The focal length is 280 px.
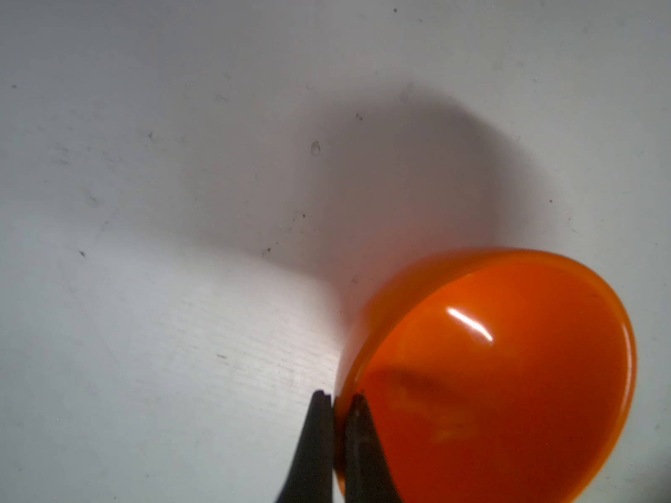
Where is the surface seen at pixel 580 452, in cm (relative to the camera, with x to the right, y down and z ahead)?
(9.2, 7.1, 10.5)

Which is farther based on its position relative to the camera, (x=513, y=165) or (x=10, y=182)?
(x=513, y=165)

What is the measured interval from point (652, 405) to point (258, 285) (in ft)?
0.896

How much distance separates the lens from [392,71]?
119 mm

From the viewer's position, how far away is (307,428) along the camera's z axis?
79mm

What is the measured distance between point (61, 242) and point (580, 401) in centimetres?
21.0

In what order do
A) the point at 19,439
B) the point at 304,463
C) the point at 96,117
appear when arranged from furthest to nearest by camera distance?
1. the point at 19,439
2. the point at 96,117
3. the point at 304,463

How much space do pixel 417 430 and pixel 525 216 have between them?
0.111m

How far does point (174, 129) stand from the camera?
0.365ft

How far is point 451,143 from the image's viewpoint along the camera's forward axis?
5.09 inches

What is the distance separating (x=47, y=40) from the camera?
0.099 m

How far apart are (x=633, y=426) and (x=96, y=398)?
0.323 m

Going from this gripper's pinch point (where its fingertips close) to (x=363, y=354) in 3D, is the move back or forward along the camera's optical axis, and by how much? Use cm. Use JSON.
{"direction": "back", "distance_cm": 1.9}

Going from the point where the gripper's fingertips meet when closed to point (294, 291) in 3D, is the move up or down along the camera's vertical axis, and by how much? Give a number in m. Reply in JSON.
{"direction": "up", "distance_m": 0.031}

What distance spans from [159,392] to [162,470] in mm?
41

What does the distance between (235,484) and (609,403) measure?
0.172 m

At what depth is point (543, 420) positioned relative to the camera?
115 mm

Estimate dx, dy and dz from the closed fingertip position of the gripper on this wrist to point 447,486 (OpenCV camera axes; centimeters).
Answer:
(4.3, 3.9, 1.7)

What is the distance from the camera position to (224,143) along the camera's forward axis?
115 millimetres

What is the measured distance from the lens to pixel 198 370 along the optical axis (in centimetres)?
13.4

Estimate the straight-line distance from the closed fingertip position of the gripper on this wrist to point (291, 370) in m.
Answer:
0.052

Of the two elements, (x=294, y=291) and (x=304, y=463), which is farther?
(x=294, y=291)

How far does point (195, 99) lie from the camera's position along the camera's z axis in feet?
0.361

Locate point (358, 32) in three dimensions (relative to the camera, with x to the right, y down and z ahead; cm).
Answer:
(0.9, -8.4, 11.4)

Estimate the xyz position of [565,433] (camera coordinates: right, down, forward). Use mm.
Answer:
(90, 66, 110)

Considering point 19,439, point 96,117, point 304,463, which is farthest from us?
point 19,439

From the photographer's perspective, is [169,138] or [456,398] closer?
[169,138]
